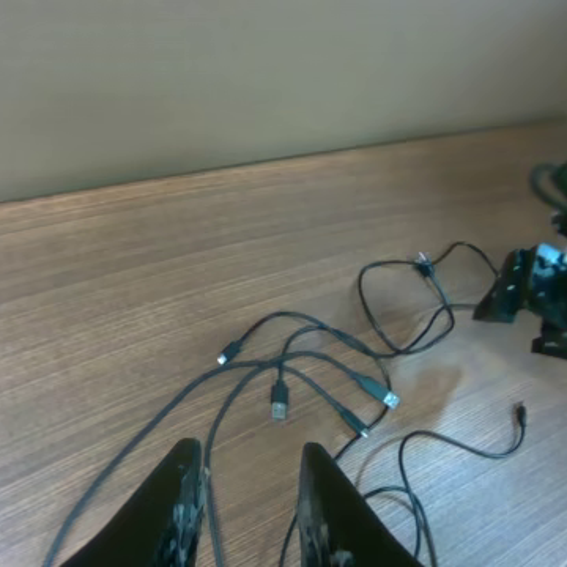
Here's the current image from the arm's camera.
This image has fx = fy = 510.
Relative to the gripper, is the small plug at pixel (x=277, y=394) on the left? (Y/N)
N
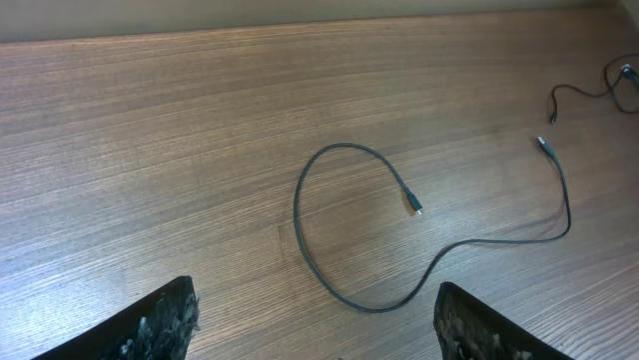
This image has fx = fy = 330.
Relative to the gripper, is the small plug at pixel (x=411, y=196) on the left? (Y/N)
N
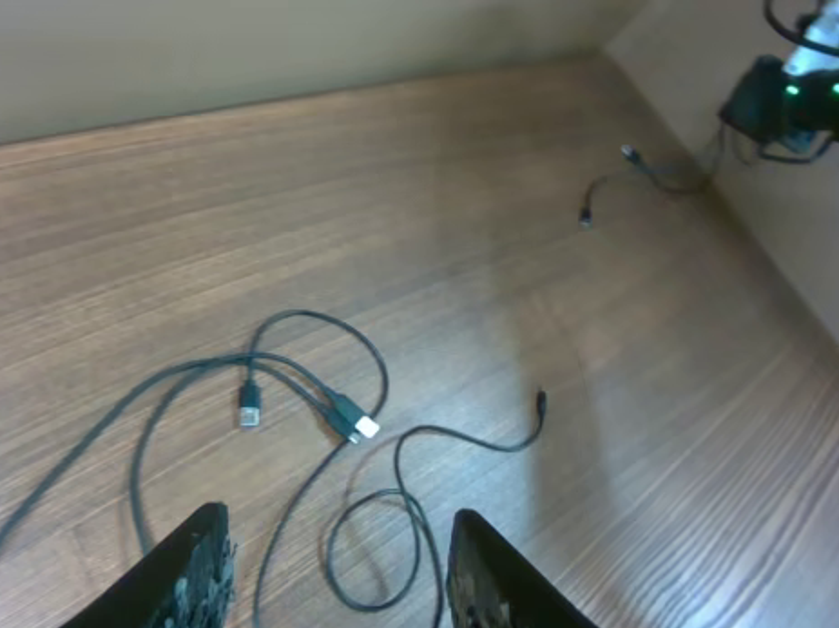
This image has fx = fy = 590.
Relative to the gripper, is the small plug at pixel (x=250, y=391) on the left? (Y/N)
Y
